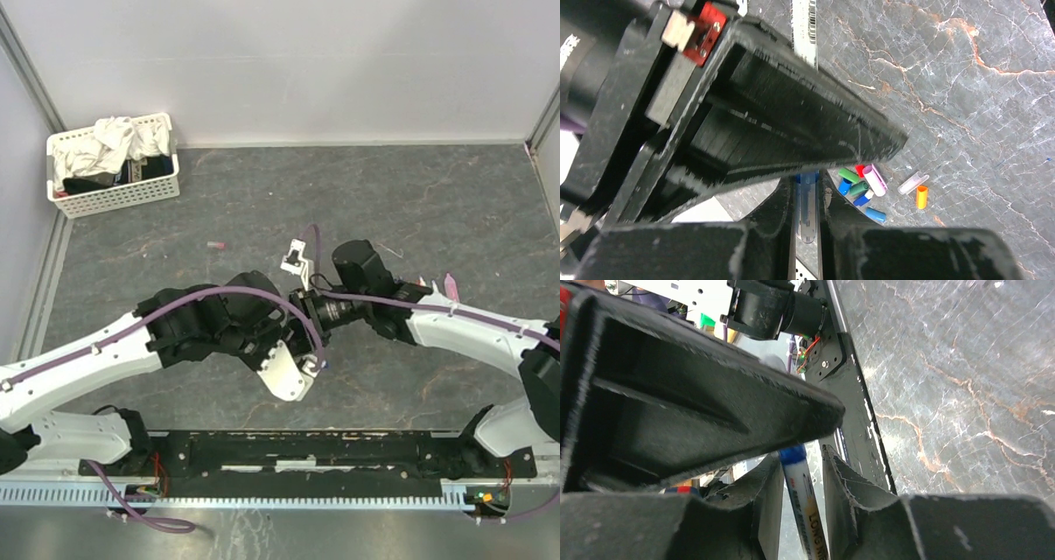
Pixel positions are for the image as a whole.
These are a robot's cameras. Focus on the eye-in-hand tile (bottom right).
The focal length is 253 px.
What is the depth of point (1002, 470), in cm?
19.8
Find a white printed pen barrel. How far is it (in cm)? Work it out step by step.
Position in the image: (810, 525)
Endpoints: (792, 507), (815, 501)
Size in pixels = √((815 − 792)² + (507 − 501)²) = 24 px
Actual size ≈ 1.1 cm
Distance = focal length × actual size / size in pixels = 253 × 1.1 / 24 = 11.6 cm
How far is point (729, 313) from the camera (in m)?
0.328
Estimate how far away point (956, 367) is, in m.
0.232
